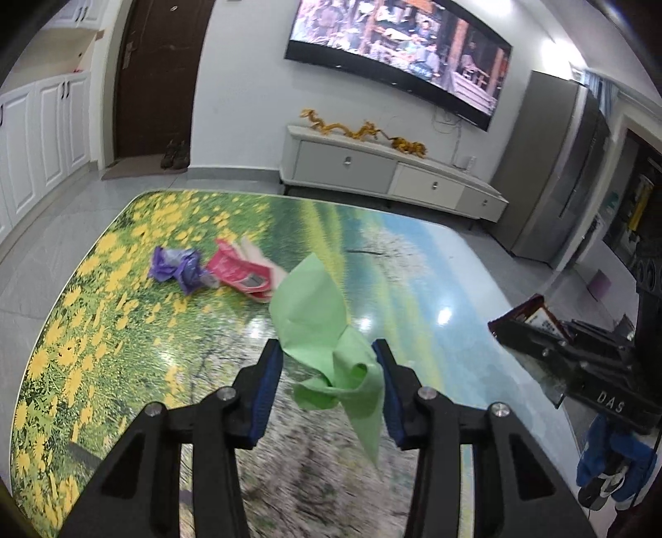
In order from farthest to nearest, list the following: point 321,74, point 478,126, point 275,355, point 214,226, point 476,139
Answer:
1. point 476,139
2. point 478,126
3. point 321,74
4. point 214,226
5. point 275,355

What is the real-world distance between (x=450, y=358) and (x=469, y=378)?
1.17 inches

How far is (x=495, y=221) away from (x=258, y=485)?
2.38 metres

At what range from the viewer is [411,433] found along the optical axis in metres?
0.06

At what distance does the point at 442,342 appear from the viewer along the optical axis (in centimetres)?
23.5

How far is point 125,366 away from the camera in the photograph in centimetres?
14.1

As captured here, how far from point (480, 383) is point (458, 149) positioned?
200.7cm

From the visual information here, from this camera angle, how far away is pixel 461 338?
0.806 ft

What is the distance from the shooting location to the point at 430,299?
282mm

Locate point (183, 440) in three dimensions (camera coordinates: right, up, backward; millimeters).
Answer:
(-48, -54, -62)

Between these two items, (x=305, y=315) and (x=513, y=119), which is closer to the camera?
(x=305, y=315)

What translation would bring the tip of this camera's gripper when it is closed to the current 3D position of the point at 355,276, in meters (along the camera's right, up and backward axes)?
(0.031, 0.038, -0.152)

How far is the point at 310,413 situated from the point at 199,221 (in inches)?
10.47

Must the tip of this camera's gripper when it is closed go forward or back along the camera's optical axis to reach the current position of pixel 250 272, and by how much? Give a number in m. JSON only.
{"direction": "forward", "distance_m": 0.085}

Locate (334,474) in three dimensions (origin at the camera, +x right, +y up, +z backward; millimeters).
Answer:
(5, -126, -128)

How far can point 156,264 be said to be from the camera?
205mm

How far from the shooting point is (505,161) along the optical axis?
5.514 feet

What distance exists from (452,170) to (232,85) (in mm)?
1568

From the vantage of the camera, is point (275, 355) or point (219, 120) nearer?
point (275, 355)

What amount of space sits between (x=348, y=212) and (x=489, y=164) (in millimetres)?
2146

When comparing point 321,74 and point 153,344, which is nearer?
point 153,344

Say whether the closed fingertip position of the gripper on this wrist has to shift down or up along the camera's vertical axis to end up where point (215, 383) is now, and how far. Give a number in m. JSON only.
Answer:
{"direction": "down", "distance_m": 0.040}

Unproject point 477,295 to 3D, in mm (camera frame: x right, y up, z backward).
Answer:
(212, -24, -315)

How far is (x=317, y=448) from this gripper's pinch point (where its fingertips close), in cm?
7.8

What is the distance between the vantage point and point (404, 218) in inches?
17.08

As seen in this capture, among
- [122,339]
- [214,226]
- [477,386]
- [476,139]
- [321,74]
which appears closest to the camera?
[122,339]

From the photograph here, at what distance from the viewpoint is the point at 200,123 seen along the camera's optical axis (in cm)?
119.6
